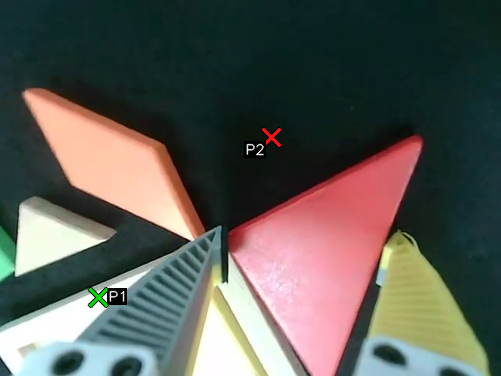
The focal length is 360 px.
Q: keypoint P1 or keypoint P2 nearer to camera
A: Keypoint P2
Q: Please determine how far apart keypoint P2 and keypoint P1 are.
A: 9.3 cm
